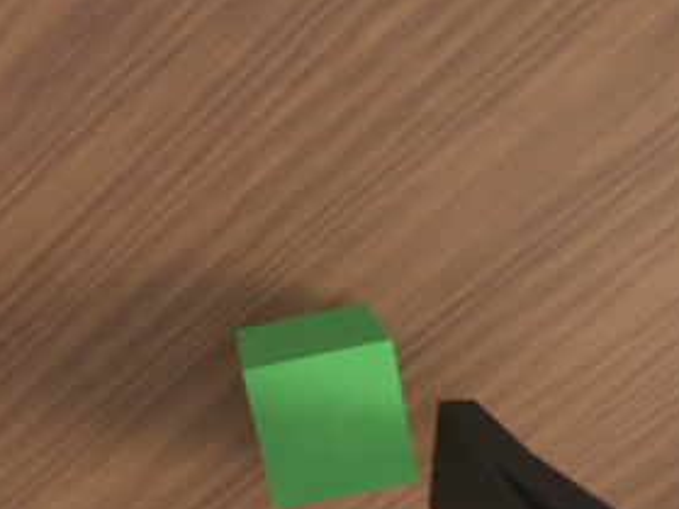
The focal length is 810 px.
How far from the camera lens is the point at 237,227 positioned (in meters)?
0.14

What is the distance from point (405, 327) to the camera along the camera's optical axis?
14.7 centimetres

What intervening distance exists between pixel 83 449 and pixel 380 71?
8.4 centimetres

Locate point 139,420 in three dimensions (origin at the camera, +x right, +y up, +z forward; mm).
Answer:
(-36, -30, 143)

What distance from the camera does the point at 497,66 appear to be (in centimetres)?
13.9

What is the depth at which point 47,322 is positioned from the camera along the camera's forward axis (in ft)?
0.44

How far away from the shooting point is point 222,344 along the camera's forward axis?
142mm

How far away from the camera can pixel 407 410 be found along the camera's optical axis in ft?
0.50

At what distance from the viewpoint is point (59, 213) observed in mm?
131

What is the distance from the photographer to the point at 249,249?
139mm

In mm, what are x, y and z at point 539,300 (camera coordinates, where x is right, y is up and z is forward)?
(33, -8, 150)

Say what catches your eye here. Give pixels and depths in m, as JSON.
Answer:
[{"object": "block", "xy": [327, 405], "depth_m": 0.128}]
